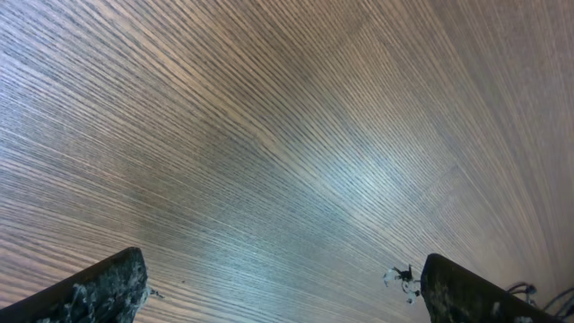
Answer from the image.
**Now determine: pixel (x=189, y=143) or pixel (x=32, y=79), which is farther from the camera?**
Pixel (x=189, y=143)

**Let me know the depth of pixel (x=69, y=58).**
12.8 cm

**Report the point-to-point distance between pixel (x=268, y=58) and pixel (x=538, y=72).**
22.9 cm

**Depth estimate for pixel (x=117, y=238), please.**
18.1 cm

**Is pixel (x=517, y=172) further back in the scene than pixel (x=538, y=72)?**
Yes

**Depth of pixel (x=268, y=58) from the viewer?**
15.7 cm

**What distance separates pixel (x=32, y=79) from pixel (x=117, y=238)?**
10.0 cm

**how far is it pixel (x=69, y=58) to pixel (x=189, y=143)**
6.6 cm

